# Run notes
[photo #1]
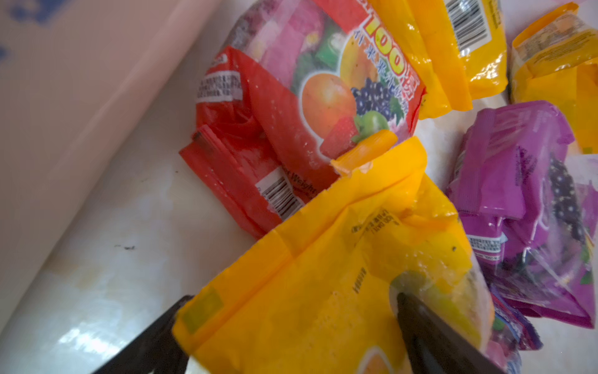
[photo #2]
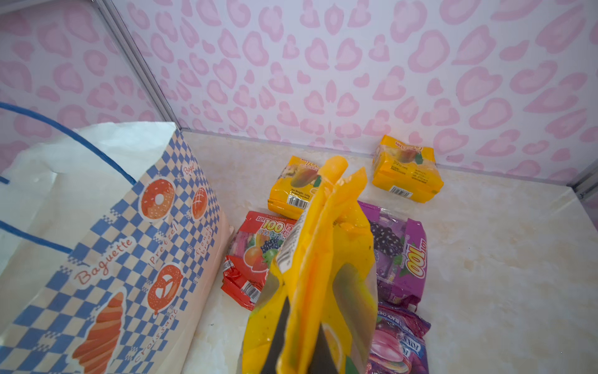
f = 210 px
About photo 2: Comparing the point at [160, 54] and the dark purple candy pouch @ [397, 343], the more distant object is the point at [160, 54].
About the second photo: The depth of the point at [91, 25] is 0.544 m.
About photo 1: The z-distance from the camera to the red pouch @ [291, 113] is 0.109 m.
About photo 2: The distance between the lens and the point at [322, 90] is 0.542 m.
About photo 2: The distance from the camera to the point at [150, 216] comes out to 0.233 m.
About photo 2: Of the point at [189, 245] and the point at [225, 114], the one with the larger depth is the point at [225, 114].
